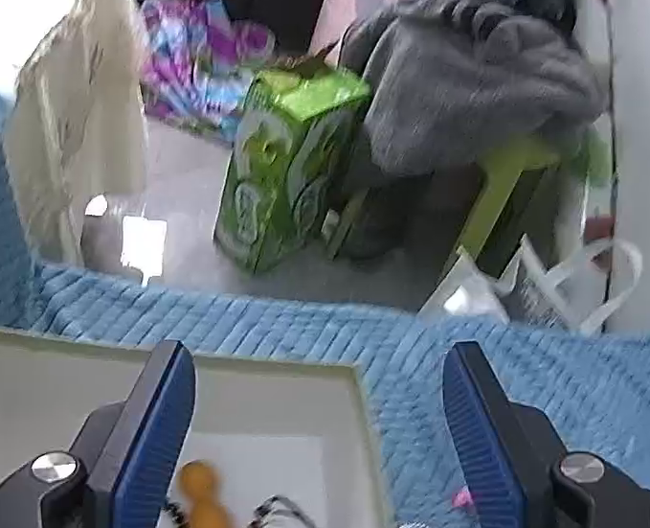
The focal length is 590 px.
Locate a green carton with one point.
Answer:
(290, 170)

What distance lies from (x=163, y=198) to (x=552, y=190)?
75.0cm

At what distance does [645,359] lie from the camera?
595 mm

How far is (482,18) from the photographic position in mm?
749

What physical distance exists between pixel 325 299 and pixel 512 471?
1000 millimetres

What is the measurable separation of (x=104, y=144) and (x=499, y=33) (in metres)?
0.61

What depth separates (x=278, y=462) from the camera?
418 millimetres

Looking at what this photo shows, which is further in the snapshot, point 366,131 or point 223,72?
point 223,72

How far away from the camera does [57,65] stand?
55.5 centimetres

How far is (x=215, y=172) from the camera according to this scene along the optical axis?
1239 millimetres

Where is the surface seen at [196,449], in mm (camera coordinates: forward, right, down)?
(411, -92, 137)

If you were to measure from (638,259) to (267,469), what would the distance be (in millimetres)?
583

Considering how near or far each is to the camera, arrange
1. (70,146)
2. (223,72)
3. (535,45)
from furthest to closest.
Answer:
(223,72) → (535,45) → (70,146)

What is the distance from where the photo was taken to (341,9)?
112.1cm

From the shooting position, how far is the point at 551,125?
2.498 ft

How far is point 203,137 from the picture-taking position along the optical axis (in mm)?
1302

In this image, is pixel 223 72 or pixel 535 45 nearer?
pixel 535 45

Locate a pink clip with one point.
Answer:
(461, 499)

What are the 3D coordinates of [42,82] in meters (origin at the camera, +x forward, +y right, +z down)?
(0.512, -0.278, -0.171)
